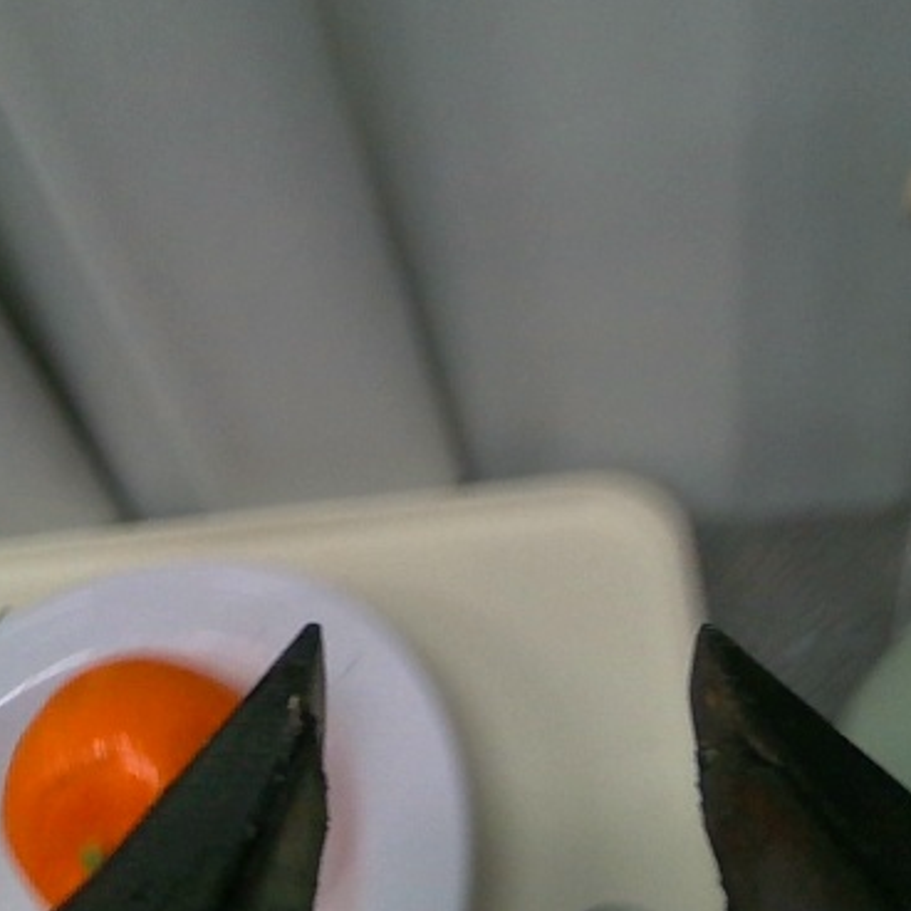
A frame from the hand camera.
Operator: How far is the plate located at x=402, y=818 laterally from where the fingertips are (centimeters)? Reply in plain English.
Robot: Relative to the jaws, the side-to-side position of the plate located at x=402, y=818 is 1.0 cm left.
Operator: The plate located at x=402, y=818 — depth (centimeters)? Reply in plain English.
Robot: The scene depth at the plate located at x=402, y=818 is 28.5 cm.
